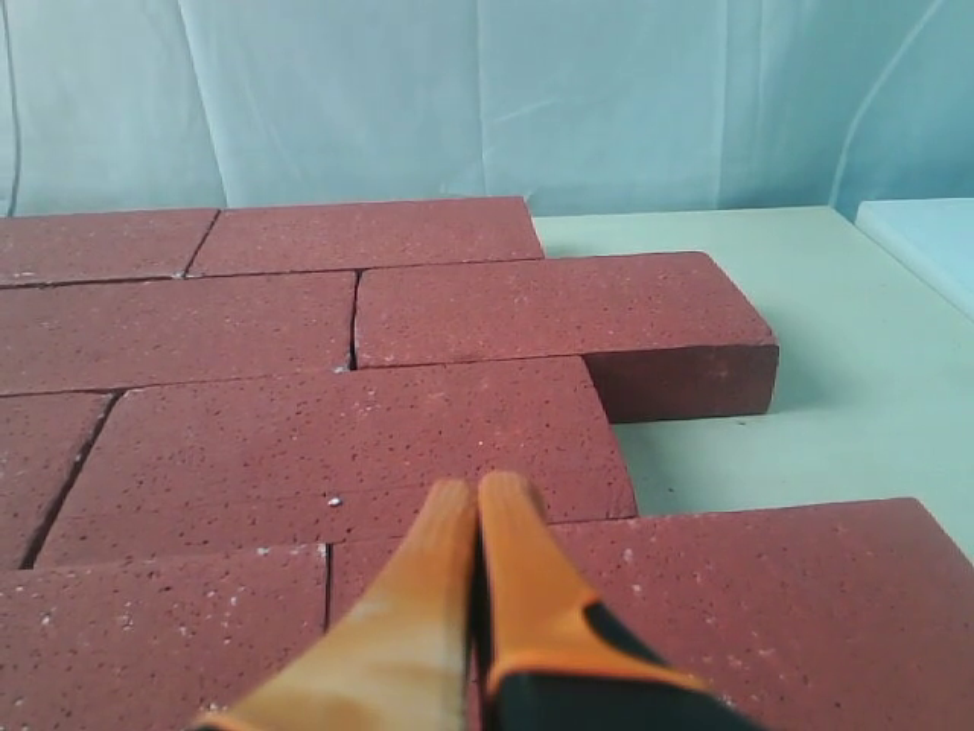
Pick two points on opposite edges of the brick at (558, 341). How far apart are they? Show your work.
Physical size ~ 22.9 cm
Endpoints: (357, 353), (770, 330)
Size in the image = sqrt((770 - 357)**2 + (353 - 330)**2) = 414 px
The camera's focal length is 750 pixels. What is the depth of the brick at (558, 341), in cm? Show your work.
Distance from the camera = focal length * physical size / size in the image = 750 * 22.9 / 414 = 41.5 cm
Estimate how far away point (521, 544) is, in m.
0.09
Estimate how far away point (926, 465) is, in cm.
39.8
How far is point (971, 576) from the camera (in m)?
0.27
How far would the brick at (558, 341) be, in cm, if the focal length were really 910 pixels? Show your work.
Distance from the camera = focal length * physical size / size in the image = 910 * 22.9 / 414 = 50.3 cm
